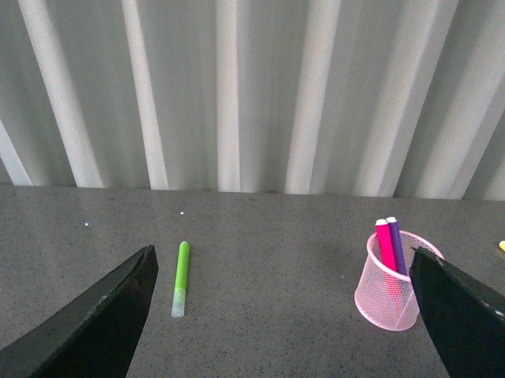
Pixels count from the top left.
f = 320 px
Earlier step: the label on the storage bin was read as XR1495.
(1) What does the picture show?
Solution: A gripper's view of a dark tabletop with a green marker lying on it and a pink mesh holder containing two markers.
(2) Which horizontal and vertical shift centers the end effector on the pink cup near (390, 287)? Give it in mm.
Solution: right 152 millimeters, down 207 millimeters
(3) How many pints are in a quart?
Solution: Two pints
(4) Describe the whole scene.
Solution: A dark grey speckled surface sits in front of a pale grey pleated curtain. A green marker lies on the left, and a pink mesh holder with a pink and a purple marker in it is on the right. Dark gripper fingers reach in from both sides, and a bit of something yellow shows at the right edge.
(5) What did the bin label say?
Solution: XR1495
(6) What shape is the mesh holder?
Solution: Round, like a cup
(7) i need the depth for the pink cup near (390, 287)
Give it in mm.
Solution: about 362 millimeters
